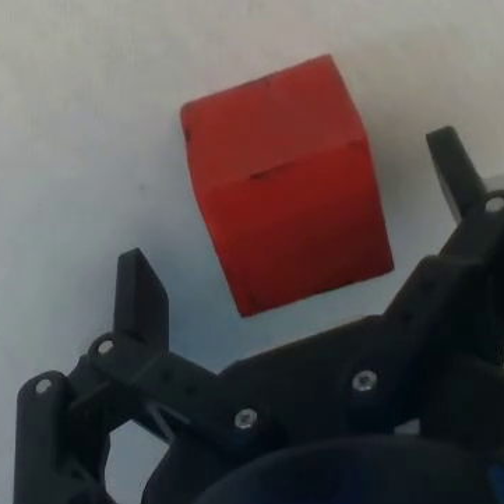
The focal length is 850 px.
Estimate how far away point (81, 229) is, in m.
0.294
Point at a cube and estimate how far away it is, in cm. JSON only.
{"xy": [286, 182], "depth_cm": 23.1}
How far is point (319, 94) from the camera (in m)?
0.246
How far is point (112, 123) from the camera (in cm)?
26.9
